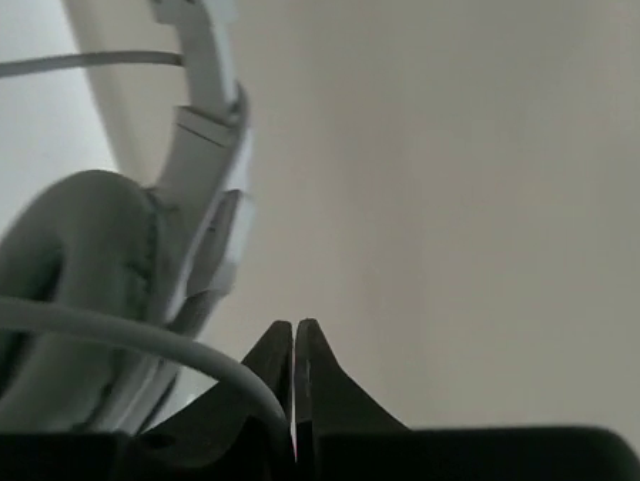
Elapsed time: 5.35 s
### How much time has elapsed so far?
The elapsed time is 5.35 s.

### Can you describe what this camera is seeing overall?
A pale headset with a padded ear cushion fills the left side of the view, with grey cable running nearby. Black gripper jaws point up from the bottom edge, and behind everything is a plain, pale beige surface. The picture is dim and slightly blurry.

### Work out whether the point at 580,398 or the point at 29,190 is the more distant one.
point at 580,398

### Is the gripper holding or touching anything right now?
A grey cable runs down to the gripper's jaws and seems to be held there, though the contact is hard to see clearly.

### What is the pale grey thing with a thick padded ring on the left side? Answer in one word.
Headphones

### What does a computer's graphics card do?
A graphics card processes images and video so they can be shown on a screen.

